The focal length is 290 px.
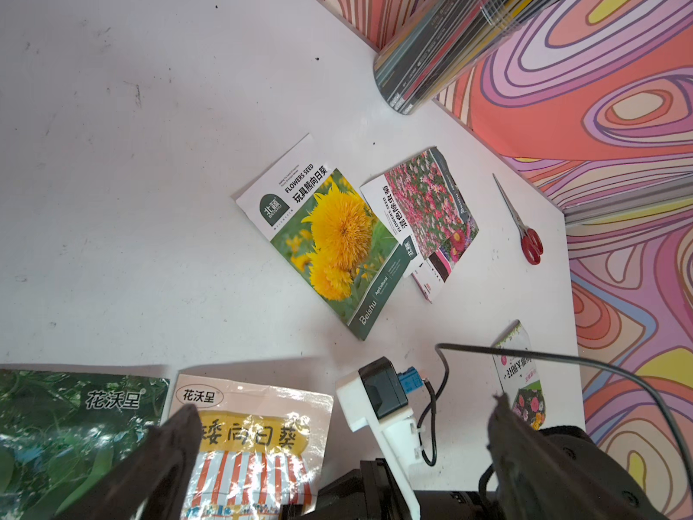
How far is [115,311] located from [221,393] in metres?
0.088

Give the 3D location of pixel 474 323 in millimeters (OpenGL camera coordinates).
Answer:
(179, -83, -413)

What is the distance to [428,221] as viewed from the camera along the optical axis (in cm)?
38.3

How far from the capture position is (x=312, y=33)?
0.319 metres

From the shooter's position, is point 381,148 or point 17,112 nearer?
point 17,112

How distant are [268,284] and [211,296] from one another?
0.046 metres

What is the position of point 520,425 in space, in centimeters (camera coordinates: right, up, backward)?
(4.8, -4.3, -8.3)

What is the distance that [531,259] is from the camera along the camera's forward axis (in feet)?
1.763

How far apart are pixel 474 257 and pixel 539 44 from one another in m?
0.283

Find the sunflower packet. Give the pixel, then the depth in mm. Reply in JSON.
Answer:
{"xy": [328, 243], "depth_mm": 288}

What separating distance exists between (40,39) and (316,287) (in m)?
0.249

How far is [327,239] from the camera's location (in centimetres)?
28.8

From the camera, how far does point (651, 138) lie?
0.520 meters

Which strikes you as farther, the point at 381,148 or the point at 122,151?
the point at 381,148

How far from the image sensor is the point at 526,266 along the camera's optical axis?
532mm

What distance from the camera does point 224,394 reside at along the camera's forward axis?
8.41 inches

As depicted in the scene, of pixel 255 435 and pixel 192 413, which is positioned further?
pixel 255 435

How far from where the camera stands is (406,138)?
0.389 meters
